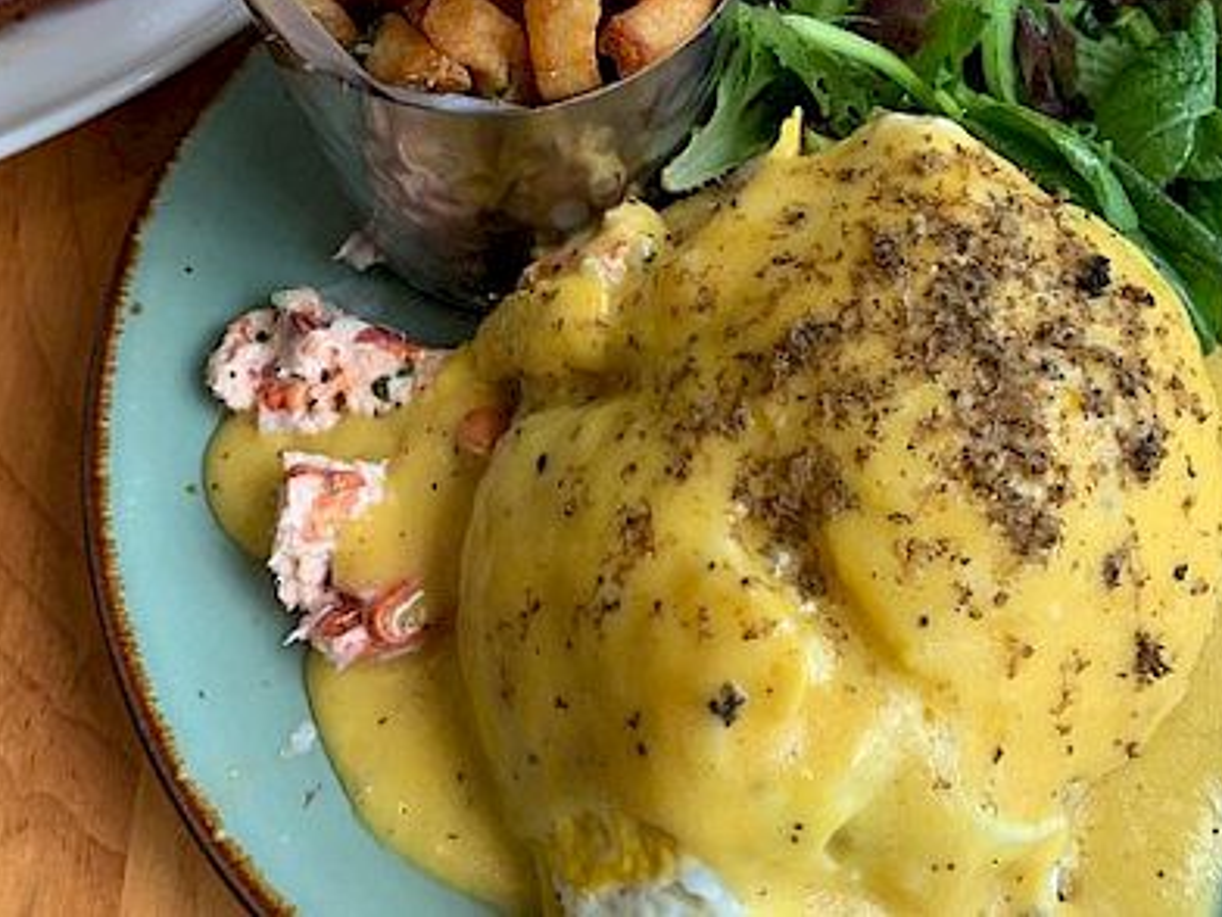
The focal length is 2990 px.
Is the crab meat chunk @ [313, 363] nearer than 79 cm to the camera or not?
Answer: Yep.
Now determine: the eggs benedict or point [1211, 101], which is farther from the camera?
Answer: Point [1211, 101].
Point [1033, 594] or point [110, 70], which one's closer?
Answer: Point [1033, 594].
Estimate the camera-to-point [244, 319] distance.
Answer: 64.4 cm.
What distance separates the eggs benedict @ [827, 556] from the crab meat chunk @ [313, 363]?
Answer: 13.7 cm.
